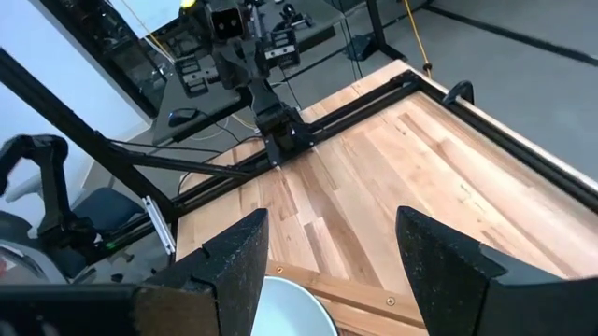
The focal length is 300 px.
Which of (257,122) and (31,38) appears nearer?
(257,122)

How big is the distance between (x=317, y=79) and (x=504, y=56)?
147.2 centimetres

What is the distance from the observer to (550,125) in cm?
155.7

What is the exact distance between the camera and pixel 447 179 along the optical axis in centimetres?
57.1

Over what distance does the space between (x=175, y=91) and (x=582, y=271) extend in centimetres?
140.8

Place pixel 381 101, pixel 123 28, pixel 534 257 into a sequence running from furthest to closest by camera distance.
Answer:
pixel 123 28
pixel 381 101
pixel 534 257

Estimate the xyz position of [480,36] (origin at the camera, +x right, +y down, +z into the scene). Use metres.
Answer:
(1.365, -1.022, 2.335)

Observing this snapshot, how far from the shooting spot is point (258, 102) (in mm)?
718

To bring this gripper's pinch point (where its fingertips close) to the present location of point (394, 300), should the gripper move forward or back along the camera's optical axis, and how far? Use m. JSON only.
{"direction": "forward", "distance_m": 0.194}

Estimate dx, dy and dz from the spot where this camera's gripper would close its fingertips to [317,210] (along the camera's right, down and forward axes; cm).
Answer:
(1.5, 7.1, 53.6)

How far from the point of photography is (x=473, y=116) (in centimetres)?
63.8

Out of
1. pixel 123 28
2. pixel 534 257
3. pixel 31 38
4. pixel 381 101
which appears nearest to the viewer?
pixel 534 257

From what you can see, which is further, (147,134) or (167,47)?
(147,134)

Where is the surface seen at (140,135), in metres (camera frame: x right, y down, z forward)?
(-1.919, -0.379, 3.518)

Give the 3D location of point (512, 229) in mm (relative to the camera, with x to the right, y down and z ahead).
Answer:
(321, 94, 465)

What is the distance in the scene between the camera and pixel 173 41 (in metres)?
3.139

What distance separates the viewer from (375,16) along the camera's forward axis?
2.643 metres

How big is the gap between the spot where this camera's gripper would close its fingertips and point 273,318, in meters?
0.254

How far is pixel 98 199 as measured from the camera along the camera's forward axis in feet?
5.284

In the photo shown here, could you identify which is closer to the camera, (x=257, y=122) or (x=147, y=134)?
(x=257, y=122)

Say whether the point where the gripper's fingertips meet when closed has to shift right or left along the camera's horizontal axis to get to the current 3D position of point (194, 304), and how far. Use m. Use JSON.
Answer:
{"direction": "left", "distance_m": 0.029}

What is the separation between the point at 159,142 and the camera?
3.489 feet

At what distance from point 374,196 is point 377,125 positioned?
22.0 cm

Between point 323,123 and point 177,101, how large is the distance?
2.383ft

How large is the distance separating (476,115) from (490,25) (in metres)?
2.305

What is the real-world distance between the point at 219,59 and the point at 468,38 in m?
2.569

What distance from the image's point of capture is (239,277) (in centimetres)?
7.2
